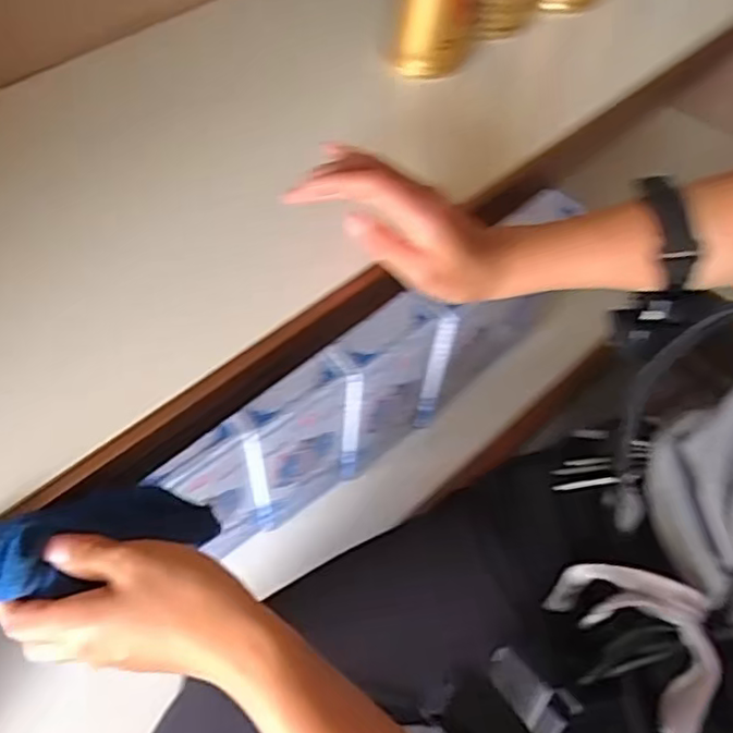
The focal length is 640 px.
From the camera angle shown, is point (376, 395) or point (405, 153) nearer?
point (405, 153)

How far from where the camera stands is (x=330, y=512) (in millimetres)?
888

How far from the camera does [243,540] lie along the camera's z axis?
32.75 inches

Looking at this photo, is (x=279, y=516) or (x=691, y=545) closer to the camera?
(x=691, y=545)

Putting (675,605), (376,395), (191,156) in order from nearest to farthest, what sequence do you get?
(675,605) → (191,156) → (376,395)

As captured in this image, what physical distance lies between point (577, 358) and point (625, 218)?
0.587 m

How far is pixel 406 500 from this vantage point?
922mm

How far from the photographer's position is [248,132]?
628 millimetres

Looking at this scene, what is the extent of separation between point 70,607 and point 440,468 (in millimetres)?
686

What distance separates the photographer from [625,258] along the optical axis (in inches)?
16.70

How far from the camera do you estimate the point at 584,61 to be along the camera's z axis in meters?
0.649

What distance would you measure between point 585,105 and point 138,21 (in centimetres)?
46.8

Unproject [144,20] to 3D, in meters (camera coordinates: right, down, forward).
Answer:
(-0.215, -0.335, 0.558)

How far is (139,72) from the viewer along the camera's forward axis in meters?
0.547

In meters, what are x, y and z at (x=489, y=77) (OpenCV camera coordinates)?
(0.121, -0.291, 0.630)

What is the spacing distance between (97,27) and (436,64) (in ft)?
1.041

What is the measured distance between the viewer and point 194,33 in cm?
56.6

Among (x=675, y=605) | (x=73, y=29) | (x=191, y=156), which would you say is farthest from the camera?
(x=191, y=156)

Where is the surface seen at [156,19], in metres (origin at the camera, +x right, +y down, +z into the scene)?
(-0.205, -0.339, 0.564)

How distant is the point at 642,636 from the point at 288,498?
0.460 m

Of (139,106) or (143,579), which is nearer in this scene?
(143,579)

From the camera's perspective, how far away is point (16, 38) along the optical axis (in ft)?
1.650
